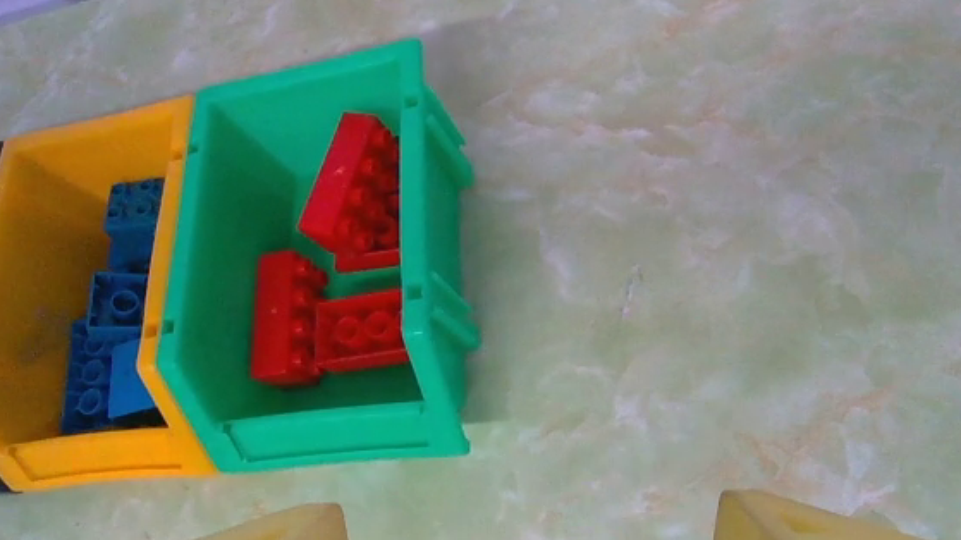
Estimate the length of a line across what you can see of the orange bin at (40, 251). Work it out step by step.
Actual size ≈ 18.1 cm
Opposite edges: (69, 126), (90, 481)
Apparent size = √((90 − 69)² + (481 − 126)²) = 356 px
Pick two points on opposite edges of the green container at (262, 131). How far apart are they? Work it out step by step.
Actual size ≈ 18.2 cm
Opposite edges: (307, 66), (323, 461)
Apparent size = √((323 − 307)² + (461 − 66)²) = 395 px
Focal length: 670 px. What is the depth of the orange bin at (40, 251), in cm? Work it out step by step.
Depth = focal length × actual size / apparent size = 670 × 18.1 / 356 = 34.1 cm
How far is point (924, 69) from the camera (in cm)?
31.8
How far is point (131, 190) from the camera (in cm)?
37.9
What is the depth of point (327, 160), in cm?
32.0
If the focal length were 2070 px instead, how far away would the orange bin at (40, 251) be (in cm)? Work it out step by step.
Depth = focal length × actual size / apparent size = 2070 × 18.1 / 356 = 105.2 cm
